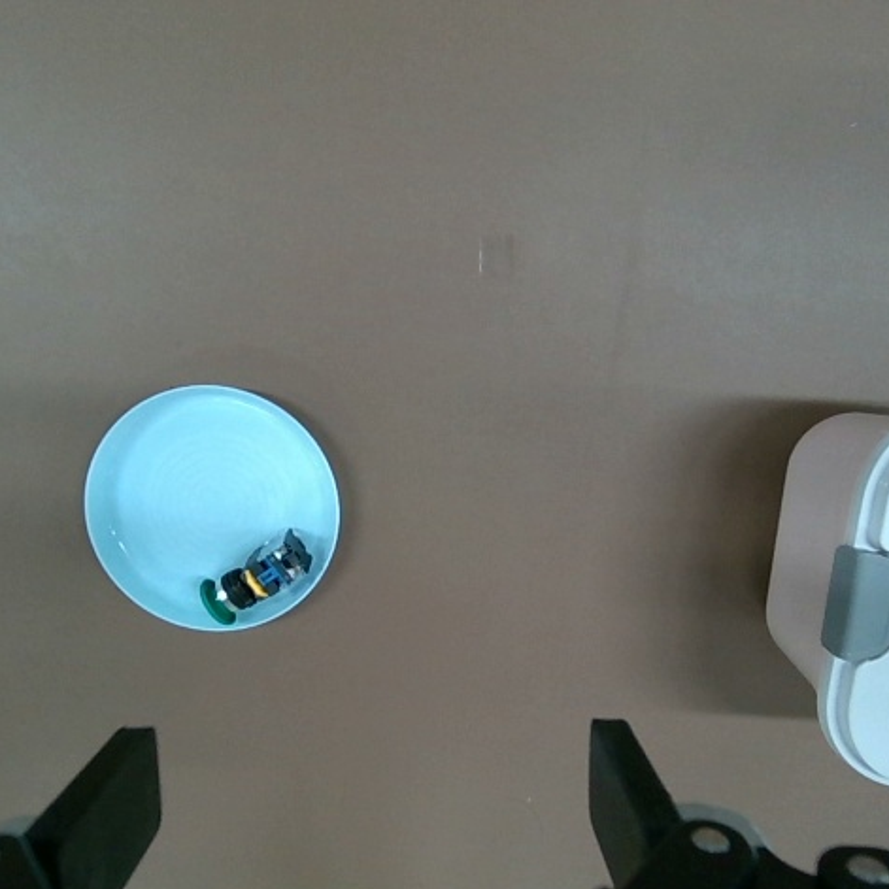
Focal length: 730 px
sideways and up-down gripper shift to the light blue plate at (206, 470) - 153 mm left, 22 mm up.
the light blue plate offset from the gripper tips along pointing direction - 383 mm.
